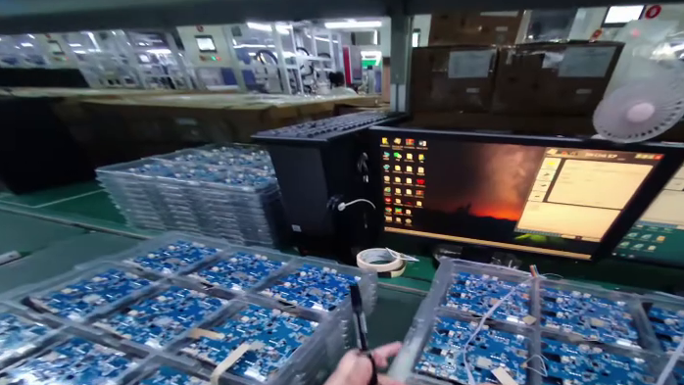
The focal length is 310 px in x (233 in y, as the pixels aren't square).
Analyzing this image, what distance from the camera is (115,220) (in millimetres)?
1060

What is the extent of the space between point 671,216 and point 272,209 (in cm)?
74.9

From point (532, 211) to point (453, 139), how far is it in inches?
8.52

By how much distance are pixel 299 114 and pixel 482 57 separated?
65.3 centimetres

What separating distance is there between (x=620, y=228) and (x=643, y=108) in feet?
0.844

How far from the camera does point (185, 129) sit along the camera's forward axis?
137.8 cm

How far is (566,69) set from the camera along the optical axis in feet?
2.431

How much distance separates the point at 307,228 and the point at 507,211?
404 mm

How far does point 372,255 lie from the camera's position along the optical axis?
671mm

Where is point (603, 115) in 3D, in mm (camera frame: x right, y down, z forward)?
(342, -134, 395)

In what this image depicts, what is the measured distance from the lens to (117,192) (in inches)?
35.87

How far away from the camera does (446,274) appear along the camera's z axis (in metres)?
0.509

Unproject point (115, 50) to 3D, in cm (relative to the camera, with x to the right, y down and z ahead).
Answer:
(-298.0, -242.6, 551.5)

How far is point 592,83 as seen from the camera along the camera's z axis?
2.430 ft

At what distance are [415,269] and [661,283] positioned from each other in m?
0.562

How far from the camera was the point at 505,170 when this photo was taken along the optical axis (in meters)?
0.492

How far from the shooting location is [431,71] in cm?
87.9

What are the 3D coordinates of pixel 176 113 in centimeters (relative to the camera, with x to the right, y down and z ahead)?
(-58.9, -36.1, 138.6)
